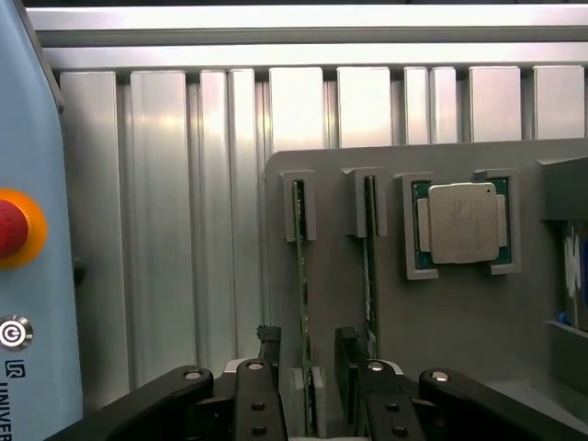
<question>How much is the width of the square silver processor at (462, 209) in inches?</question>
<answer>1.5 inches</answer>
<question>For this image, determine the depth of the square silver processor at (462, 209). In inches, please.</question>
<answer>7.6 inches</answer>
